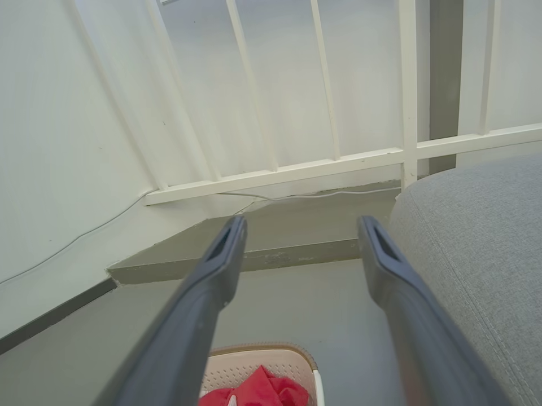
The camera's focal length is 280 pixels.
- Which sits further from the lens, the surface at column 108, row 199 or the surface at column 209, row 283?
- It would be the surface at column 108, row 199.
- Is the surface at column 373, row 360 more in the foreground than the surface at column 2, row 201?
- yes
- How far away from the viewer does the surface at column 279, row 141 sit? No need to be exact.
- The camera is 41 inches from the surface at column 279, row 141.
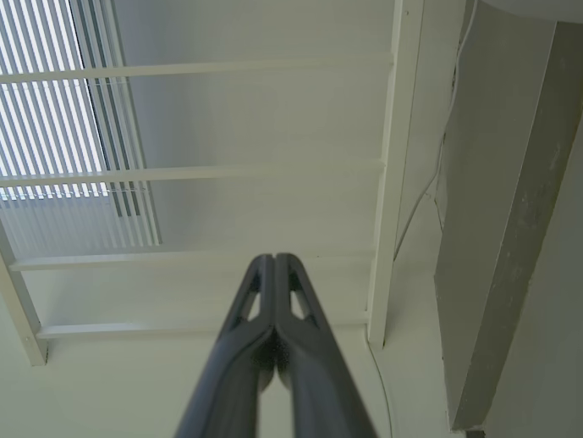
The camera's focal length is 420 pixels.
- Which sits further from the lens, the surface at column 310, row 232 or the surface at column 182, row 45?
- It would be the surface at column 310, row 232.
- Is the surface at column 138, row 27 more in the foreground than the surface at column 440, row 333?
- yes
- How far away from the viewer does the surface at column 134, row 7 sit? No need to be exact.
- The camera is 34 inches from the surface at column 134, row 7.
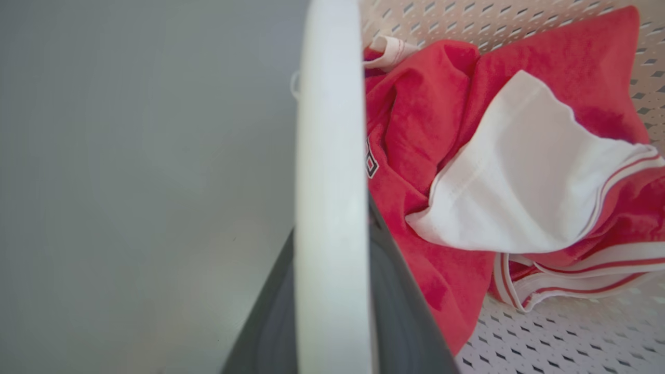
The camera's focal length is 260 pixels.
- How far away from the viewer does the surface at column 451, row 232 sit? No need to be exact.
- The camera is 5 inches from the surface at column 451, row 232.
